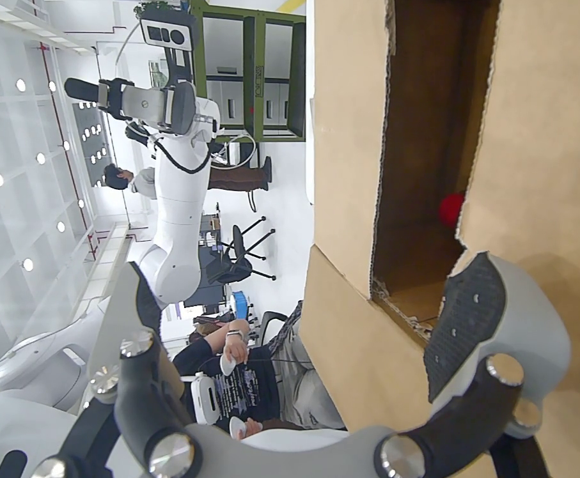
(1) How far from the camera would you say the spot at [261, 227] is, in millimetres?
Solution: 3757 mm
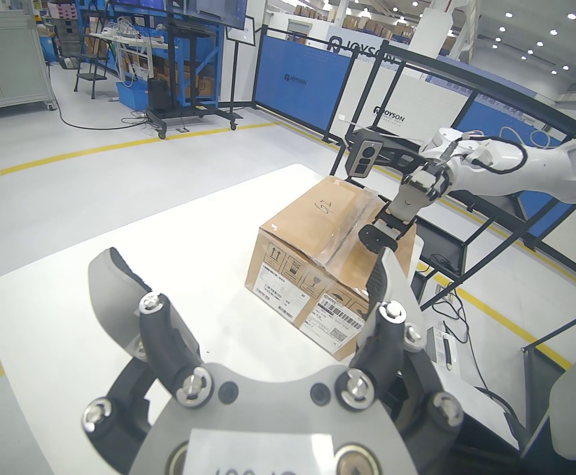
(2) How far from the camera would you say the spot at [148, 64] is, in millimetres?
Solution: 2282 mm
